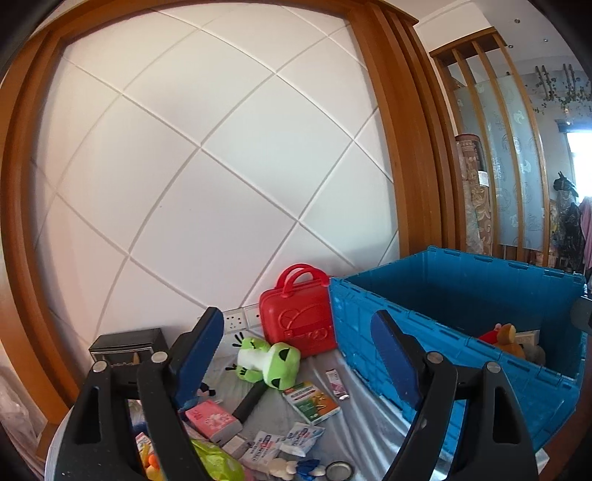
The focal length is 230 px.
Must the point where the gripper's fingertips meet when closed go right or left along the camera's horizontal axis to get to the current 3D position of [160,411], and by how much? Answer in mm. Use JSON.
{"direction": "left", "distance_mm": 42}

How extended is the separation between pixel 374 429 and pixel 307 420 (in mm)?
157

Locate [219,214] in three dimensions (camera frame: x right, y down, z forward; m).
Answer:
(-0.237, -0.114, 0.684)

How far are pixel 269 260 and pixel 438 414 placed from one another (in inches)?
28.70

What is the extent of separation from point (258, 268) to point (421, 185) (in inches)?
29.28

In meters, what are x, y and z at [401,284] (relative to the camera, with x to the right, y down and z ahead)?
(0.316, 0.102, 0.620)

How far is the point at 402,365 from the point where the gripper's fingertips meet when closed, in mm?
71

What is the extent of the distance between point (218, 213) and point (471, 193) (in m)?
1.347

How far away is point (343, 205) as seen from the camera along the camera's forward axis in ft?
2.764

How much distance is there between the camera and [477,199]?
100.2 centimetres

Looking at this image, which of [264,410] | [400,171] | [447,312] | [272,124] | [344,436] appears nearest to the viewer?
[344,436]

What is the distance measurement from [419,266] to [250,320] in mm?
591

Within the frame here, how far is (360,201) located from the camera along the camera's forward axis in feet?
2.851

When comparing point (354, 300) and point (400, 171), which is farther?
point (400, 171)

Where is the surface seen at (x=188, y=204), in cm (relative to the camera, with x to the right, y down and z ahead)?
(-33.0, -14.4, 64.3)

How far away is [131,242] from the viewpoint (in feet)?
1.917

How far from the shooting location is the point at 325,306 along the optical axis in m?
0.660

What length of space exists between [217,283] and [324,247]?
0.401 meters

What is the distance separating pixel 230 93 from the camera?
0.633 metres

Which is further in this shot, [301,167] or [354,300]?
[301,167]

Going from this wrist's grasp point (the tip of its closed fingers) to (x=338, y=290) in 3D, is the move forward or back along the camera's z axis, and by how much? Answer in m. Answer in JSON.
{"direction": "forward", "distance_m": 0.373}

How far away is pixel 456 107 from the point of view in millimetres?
1104

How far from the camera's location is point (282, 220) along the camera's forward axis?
762mm

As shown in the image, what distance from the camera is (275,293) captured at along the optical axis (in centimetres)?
67.1

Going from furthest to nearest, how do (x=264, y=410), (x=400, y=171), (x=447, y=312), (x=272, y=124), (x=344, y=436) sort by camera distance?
(x=400, y=171)
(x=272, y=124)
(x=447, y=312)
(x=264, y=410)
(x=344, y=436)

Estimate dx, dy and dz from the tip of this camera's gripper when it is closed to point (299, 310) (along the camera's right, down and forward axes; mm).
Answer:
(14, 139, 507)

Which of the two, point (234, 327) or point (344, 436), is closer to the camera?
point (344, 436)
